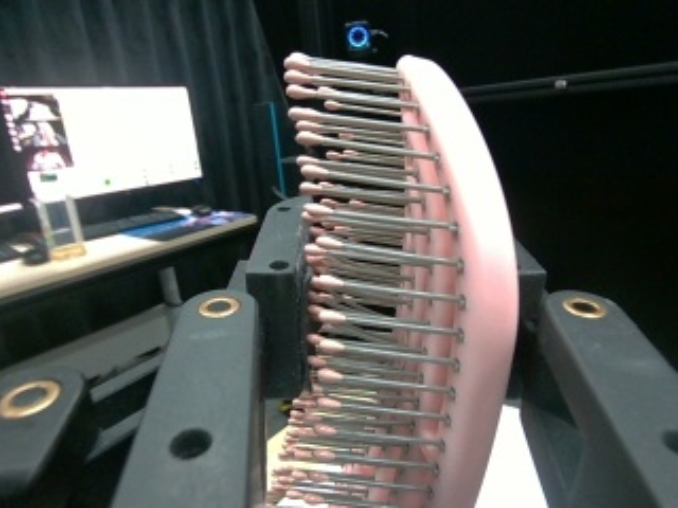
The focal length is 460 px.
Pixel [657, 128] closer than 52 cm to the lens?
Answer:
No.
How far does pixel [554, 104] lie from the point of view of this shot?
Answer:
101 cm.
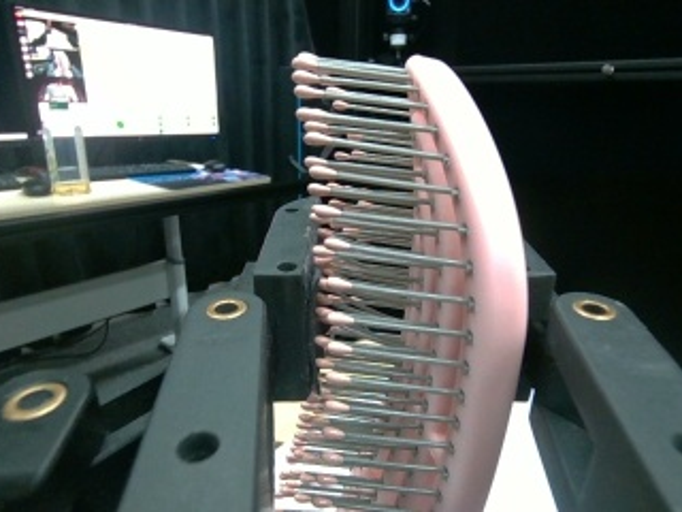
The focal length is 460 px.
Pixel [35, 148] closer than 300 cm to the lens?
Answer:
Yes.
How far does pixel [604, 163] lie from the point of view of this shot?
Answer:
98 cm.
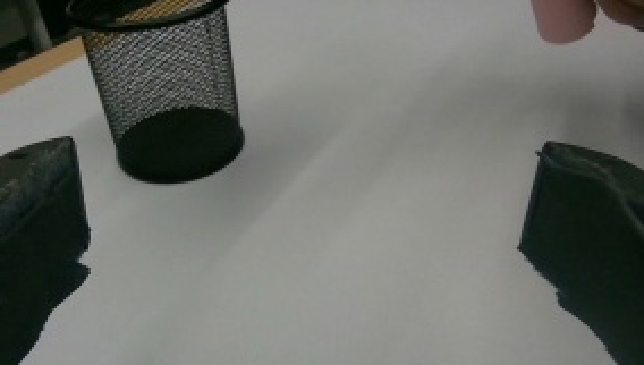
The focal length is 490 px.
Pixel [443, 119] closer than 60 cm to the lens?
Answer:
Yes.
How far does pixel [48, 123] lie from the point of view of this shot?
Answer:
35 cm.
